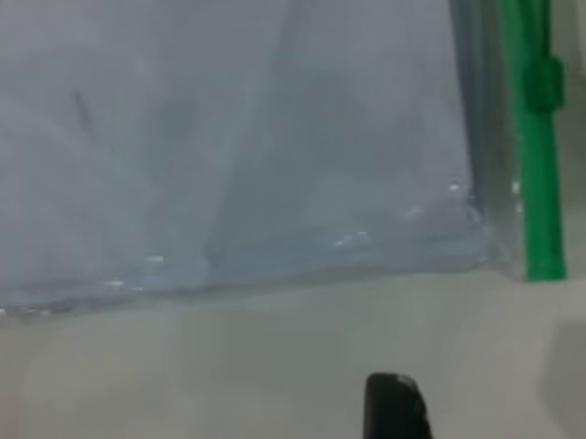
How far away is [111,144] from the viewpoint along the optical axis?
29.1 centimetres

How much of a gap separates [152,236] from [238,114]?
0.06m

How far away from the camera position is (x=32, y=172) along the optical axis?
315 millimetres

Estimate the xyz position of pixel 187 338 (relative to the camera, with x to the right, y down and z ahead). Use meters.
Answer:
(-0.037, 0.041, 0.265)

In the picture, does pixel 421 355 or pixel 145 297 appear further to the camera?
pixel 145 297

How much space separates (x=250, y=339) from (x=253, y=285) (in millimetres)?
18

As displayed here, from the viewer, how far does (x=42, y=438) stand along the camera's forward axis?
306 millimetres

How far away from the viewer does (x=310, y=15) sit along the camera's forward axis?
0.24 meters

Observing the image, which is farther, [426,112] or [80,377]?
[80,377]

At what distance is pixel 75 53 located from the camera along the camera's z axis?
30.3cm

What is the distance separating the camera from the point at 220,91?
26.2 centimetres

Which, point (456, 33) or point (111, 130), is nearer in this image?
point (456, 33)

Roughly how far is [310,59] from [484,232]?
0.08 metres

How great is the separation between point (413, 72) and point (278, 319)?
0.09m

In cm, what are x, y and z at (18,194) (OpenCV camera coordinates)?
(-11.6, -1.0, 32.0)

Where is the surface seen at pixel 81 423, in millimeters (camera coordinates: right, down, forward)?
(-81, 79, 294)

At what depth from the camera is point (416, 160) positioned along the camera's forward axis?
0.22m

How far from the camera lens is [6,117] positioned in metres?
0.33

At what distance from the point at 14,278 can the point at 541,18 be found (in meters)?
0.23

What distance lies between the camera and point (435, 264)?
0.715ft

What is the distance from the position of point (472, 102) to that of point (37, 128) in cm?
18.5
